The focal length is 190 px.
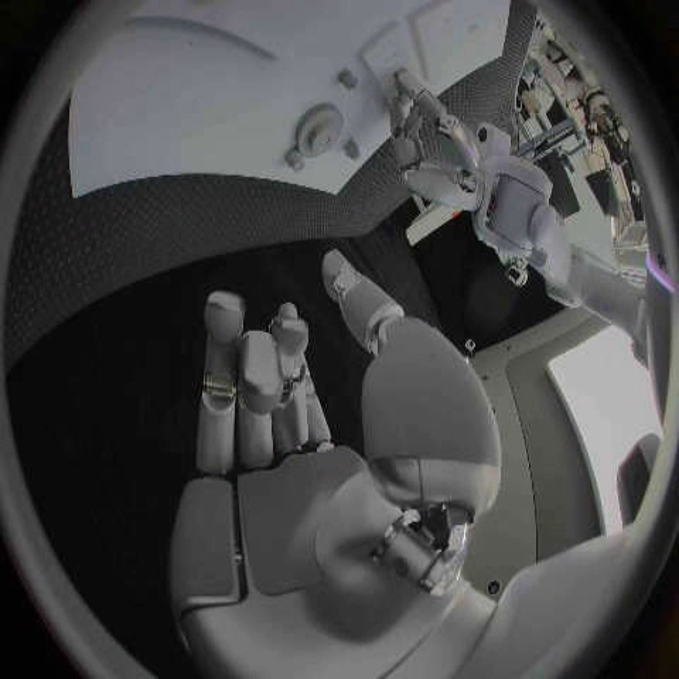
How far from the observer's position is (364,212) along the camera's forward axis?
0.527 m

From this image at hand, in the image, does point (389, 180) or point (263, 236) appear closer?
point (263, 236)

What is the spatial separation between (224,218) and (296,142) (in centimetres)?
12.6

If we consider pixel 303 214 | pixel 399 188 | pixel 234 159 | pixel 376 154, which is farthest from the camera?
pixel 399 188

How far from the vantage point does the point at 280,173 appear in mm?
210

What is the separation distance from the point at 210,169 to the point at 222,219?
0.274 feet

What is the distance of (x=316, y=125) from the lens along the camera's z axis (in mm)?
158

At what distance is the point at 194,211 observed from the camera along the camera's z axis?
169mm

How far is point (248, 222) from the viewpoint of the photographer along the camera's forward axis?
0.858ft

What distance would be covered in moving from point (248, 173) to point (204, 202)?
2.32 inches

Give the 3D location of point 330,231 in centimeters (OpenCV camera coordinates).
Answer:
(-1.1, -24.6, 51.1)

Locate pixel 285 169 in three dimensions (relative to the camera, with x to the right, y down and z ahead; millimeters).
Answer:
(-65, -179, 209)

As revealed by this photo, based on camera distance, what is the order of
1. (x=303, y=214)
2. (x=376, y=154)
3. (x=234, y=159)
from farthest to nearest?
(x=303, y=214), (x=376, y=154), (x=234, y=159)

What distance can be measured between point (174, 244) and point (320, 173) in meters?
0.228

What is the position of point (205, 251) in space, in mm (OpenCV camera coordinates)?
(-197, -108, 241)

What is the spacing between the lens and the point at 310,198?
1.028ft

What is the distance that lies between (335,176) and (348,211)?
0.180 meters

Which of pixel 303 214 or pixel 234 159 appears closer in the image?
pixel 234 159

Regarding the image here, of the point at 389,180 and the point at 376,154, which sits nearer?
the point at 376,154

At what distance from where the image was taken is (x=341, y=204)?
401 mm

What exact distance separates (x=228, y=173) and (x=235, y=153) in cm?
2.2

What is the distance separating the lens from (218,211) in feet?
0.649

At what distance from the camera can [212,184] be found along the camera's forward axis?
15.9 centimetres
